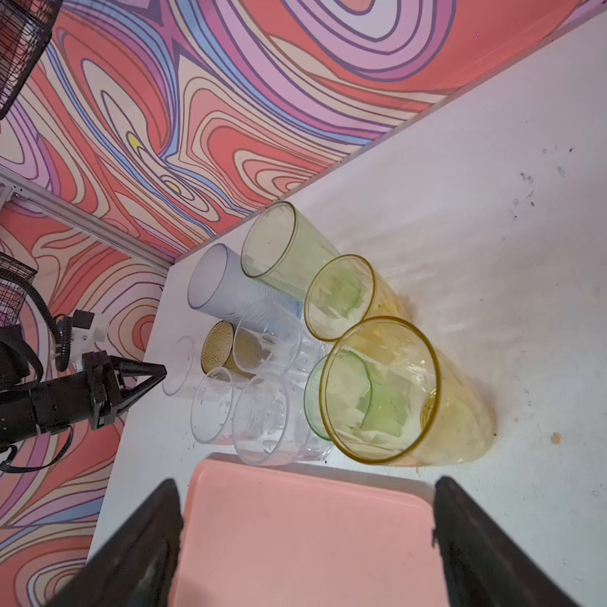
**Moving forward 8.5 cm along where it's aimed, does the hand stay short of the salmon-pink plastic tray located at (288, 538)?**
yes

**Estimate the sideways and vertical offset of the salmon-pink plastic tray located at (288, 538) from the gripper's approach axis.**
Go 0.4 in left and 11.4 in down.

